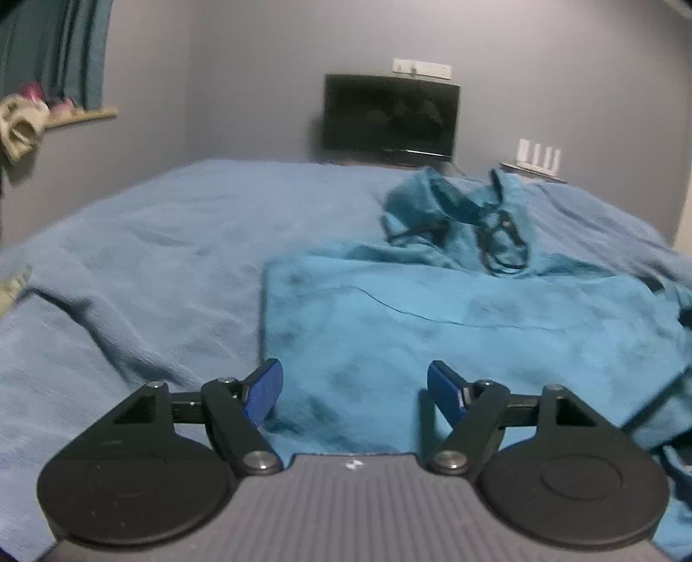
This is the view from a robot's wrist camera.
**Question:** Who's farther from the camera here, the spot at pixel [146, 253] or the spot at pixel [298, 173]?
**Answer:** the spot at pixel [298, 173]

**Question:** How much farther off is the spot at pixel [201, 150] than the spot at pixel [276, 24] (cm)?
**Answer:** 42 cm

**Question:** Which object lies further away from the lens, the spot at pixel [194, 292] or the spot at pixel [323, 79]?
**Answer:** the spot at pixel [323, 79]

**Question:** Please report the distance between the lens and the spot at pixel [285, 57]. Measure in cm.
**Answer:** 169 cm

